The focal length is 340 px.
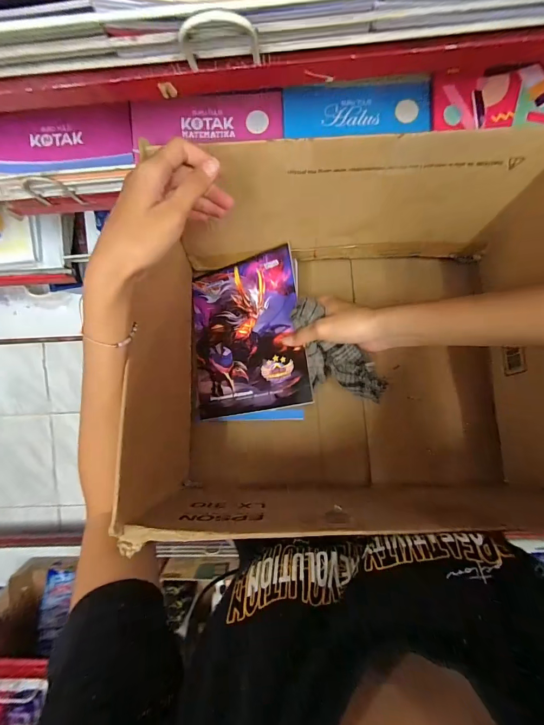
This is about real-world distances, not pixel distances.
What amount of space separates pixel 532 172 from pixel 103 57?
1.363 feet

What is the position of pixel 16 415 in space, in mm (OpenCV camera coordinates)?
(-837, 175, 1113)

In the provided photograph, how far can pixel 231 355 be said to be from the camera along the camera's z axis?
0.461 meters

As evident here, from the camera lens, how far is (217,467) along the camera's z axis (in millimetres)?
466

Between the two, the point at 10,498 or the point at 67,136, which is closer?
the point at 67,136

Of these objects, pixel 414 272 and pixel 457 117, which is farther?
pixel 414 272

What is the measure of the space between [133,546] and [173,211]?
0.842ft

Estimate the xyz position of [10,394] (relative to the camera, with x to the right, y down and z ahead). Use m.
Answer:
(-0.843, 0.102, 1.095)

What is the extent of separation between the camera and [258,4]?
185mm

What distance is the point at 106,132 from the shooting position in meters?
0.364

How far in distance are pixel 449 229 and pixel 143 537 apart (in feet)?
1.585

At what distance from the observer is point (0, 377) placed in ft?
3.524

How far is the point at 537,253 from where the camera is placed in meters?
0.380

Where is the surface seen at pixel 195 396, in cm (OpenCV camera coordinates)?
(-10.7, 4.7, 47.6)

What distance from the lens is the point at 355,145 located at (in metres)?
0.337

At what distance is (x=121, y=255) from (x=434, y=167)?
33.0cm

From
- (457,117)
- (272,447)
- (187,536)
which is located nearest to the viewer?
(187,536)

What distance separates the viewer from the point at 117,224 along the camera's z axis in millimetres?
253

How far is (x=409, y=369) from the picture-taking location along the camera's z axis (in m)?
0.479

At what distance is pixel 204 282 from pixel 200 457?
249 millimetres

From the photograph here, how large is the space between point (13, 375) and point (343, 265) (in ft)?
3.651

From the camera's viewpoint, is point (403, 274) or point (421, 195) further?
point (403, 274)

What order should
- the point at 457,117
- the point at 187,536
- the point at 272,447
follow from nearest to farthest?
the point at 187,536 → the point at 457,117 → the point at 272,447
